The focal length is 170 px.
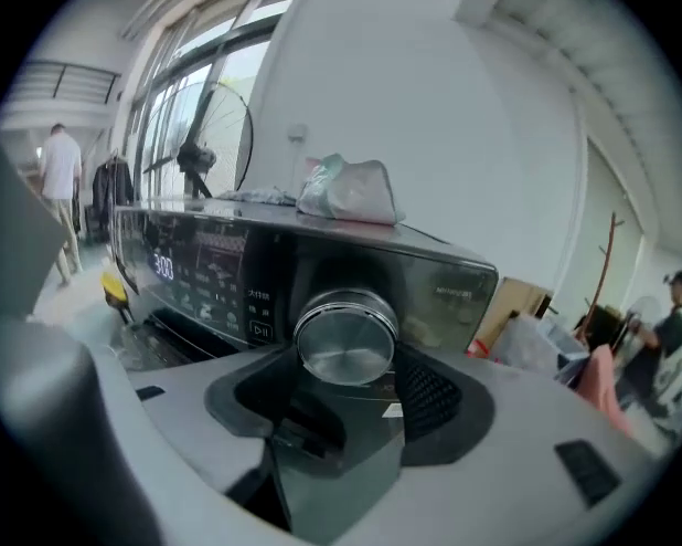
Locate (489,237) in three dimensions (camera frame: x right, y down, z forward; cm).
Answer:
(90.1, -21.0, 79.3)

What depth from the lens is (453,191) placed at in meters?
0.75

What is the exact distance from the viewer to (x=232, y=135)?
2.405ft

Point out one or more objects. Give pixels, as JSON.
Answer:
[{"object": "lit display", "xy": [166, 263]}, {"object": "crumpled bag", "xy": [351, 190]}, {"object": "dial", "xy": [347, 339]}]

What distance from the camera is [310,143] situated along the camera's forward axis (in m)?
0.78

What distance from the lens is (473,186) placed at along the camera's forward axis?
0.71 metres

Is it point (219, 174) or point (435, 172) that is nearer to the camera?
point (435, 172)

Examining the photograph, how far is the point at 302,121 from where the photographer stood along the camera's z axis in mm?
733

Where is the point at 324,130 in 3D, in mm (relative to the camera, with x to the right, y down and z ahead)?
(-93, -779, 743)

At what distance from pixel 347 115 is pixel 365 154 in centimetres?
25.2

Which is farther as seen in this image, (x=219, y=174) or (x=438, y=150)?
(x=219, y=174)

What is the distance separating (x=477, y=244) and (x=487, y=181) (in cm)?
37.7

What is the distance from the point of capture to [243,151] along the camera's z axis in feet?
2.63

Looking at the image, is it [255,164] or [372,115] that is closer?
[372,115]

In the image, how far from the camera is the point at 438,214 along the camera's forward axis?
81.4cm

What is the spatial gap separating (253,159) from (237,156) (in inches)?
3.95

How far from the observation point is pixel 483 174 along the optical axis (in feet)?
2.19

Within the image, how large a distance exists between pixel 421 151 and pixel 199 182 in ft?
3.77
